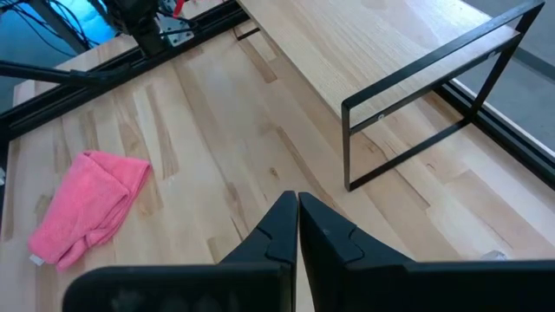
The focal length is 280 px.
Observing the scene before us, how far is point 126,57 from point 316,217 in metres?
0.670

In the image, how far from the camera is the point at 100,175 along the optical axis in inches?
18.27

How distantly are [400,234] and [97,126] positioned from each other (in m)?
0.566

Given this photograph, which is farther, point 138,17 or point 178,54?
point 178,54

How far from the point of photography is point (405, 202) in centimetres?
36.5

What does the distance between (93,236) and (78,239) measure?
2.0 cm

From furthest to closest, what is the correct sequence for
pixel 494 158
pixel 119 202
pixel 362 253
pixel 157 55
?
1. pixel 157 55
2. pixel 119 202
3. pixel 494 158
4. pixel 362 253

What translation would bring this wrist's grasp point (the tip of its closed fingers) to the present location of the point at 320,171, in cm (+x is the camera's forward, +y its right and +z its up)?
(30.1, 5.4, -0.4)

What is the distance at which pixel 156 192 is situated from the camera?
1.471ft

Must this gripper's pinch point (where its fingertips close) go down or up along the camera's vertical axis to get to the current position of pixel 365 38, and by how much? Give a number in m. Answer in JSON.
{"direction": "up", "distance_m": 0.149}

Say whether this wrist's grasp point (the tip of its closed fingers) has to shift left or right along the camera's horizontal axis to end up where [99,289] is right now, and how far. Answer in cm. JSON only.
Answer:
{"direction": "left", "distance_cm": 3.2}

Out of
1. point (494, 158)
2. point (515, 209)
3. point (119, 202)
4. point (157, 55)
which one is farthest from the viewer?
point (157, 55)

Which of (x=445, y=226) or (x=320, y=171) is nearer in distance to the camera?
(x=445, y=226)

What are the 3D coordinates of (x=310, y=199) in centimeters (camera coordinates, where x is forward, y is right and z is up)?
(9.7, 1.2, -1.5)

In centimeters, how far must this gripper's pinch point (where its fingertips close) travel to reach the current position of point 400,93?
20.7

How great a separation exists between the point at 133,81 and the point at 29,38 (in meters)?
1.463

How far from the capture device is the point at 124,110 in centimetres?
55.8

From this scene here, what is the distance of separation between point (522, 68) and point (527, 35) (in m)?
0.229

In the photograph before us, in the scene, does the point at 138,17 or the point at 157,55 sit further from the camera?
the point at 157,55

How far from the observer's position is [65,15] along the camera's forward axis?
4.323ft

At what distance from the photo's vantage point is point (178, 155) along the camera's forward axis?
477 millimetres

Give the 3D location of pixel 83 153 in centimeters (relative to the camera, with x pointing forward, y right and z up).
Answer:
(49.7, -34.2, 0.4)

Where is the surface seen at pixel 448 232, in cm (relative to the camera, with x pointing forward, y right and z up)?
(33.6, 20.8, -9.2)

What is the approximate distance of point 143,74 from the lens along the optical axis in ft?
1.977

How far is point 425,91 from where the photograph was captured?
0.892ft

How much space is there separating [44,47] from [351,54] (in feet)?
6.251

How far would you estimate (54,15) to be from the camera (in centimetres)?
125.9
